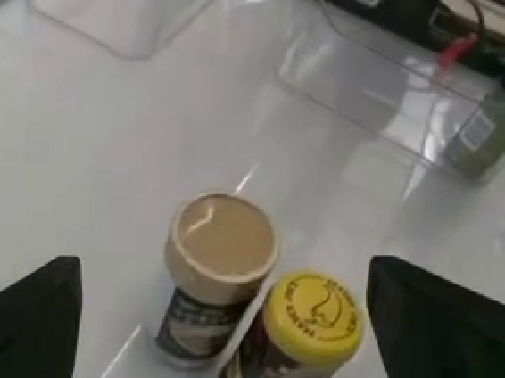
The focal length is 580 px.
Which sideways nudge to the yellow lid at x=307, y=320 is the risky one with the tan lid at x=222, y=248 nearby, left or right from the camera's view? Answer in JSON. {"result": "left"}
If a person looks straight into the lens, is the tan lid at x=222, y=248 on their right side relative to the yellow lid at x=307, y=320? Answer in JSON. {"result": "yes"}
